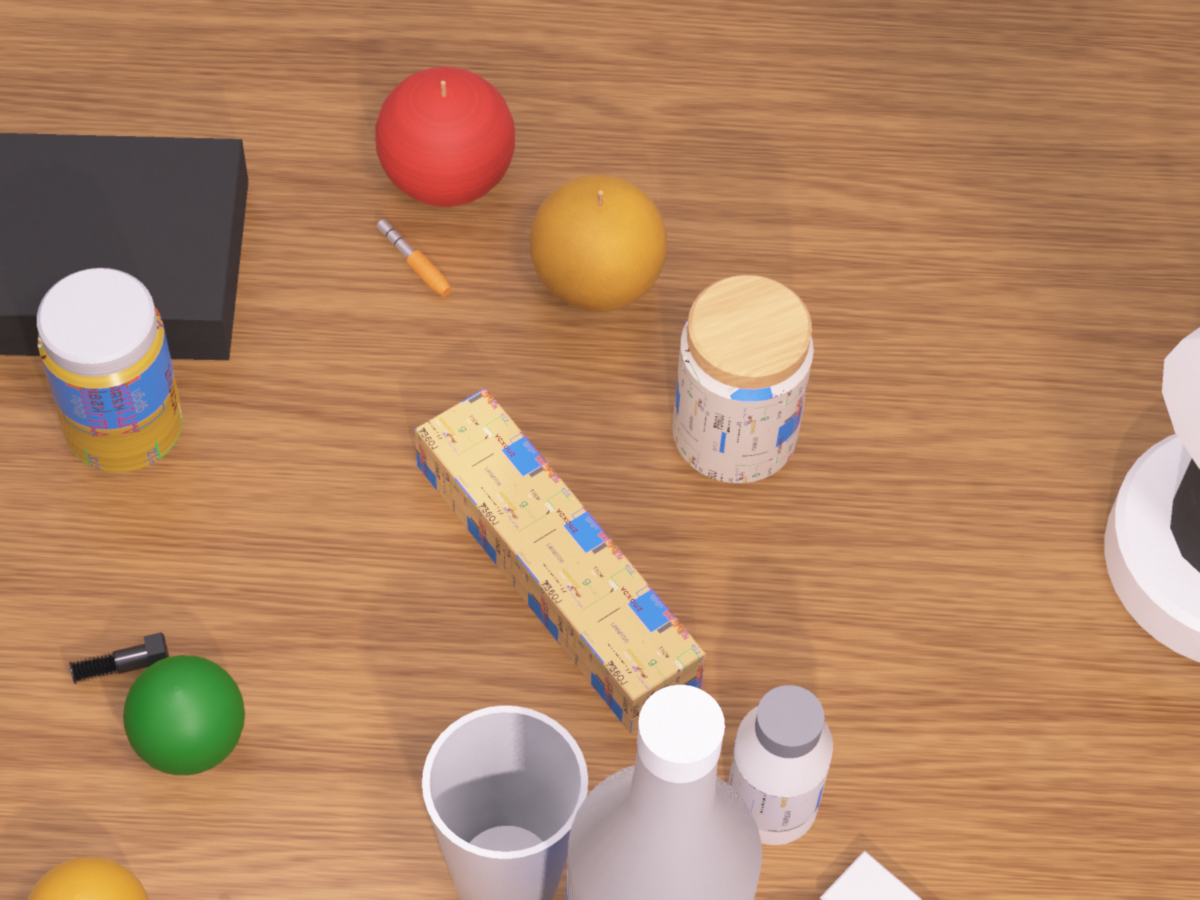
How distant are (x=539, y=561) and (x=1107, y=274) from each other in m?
0.372

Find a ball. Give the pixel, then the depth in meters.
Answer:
[184,715], 1.126 meters

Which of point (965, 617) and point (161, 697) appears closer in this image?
point (161, 697)

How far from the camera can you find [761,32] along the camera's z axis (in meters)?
1.423

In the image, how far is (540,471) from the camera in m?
1.218

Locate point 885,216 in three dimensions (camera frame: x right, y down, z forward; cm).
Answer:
(15.8, -12.9, 135.5)

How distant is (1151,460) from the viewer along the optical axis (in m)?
1.235

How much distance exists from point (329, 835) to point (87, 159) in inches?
15.79

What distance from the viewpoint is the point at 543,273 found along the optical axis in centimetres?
128.4

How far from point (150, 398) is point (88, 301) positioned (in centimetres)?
5.8

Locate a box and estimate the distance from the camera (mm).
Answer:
[557,556], 1193 mm

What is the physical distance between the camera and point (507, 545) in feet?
3.930

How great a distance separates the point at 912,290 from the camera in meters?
1.329

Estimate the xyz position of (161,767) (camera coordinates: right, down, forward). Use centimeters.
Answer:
(-20.4, 14.8, 113.9)

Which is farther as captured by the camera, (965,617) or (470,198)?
(470,198)

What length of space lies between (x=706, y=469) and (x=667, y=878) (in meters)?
0.369

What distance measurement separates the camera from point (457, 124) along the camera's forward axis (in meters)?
1.296

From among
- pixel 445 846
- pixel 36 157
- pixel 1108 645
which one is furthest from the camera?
pixel 36 157

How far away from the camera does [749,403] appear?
3.907 ft
